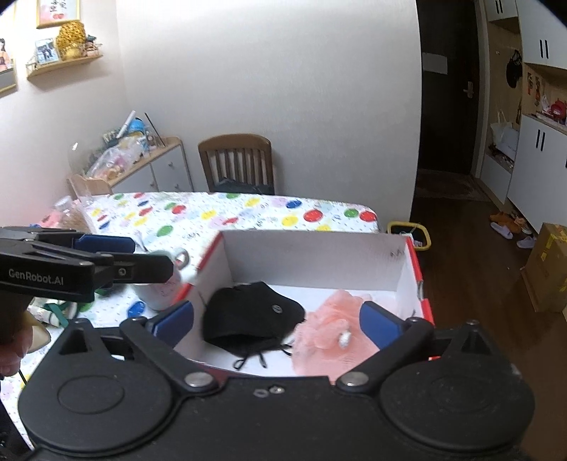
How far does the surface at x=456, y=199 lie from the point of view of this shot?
around 2.026 meters
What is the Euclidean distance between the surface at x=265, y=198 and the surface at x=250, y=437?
around 0.665 meters
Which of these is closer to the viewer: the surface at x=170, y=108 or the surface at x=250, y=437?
the surface at x=250, y=437
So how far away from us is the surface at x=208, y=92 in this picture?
around 1.175 meters
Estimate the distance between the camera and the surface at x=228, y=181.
around 1.405 meters
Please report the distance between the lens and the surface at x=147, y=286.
around 0.358 meters
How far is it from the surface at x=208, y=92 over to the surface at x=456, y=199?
around 2.213 meters
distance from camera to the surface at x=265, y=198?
around 0.686 meters
